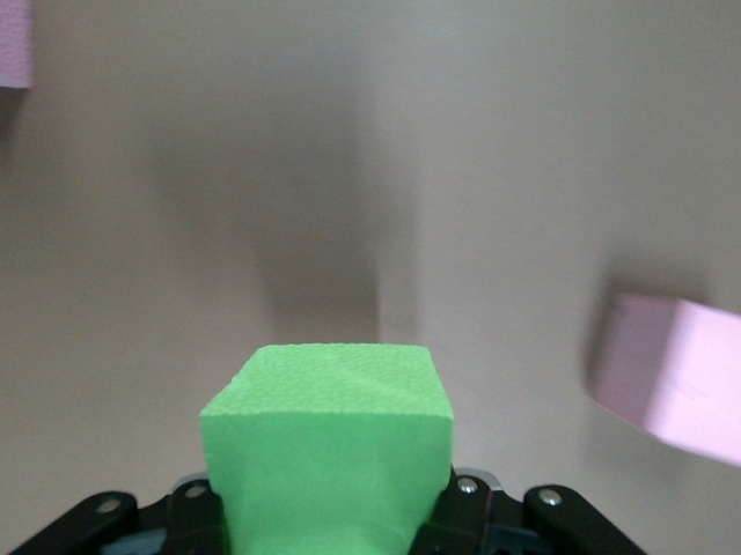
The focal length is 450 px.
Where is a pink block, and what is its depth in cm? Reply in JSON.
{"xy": [667, 378], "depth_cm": 20.7}
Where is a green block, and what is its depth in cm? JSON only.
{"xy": [328, 438], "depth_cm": 12.0}
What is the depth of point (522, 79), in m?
0.251
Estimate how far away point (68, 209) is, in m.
0.255
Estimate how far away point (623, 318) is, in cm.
25.3
